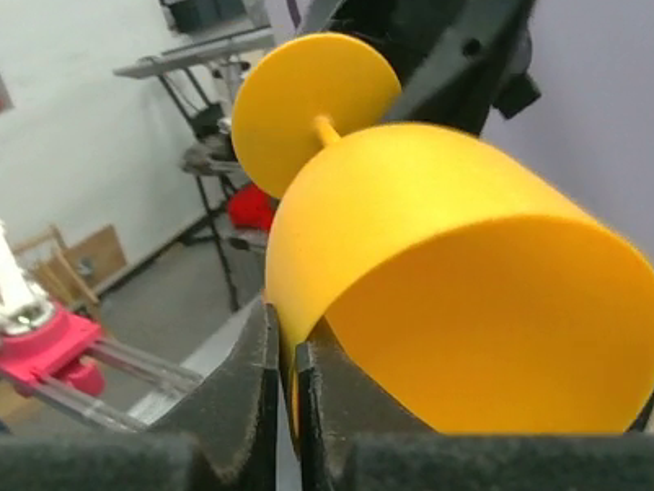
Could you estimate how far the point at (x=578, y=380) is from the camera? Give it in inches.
6.4
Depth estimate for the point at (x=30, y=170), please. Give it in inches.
100.2
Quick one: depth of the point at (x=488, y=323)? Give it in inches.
7.0
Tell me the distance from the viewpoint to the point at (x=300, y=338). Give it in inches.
4.7
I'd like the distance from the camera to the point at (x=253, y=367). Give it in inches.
4.0
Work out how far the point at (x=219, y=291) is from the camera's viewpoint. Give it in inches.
108.8
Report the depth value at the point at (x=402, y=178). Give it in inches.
5.7
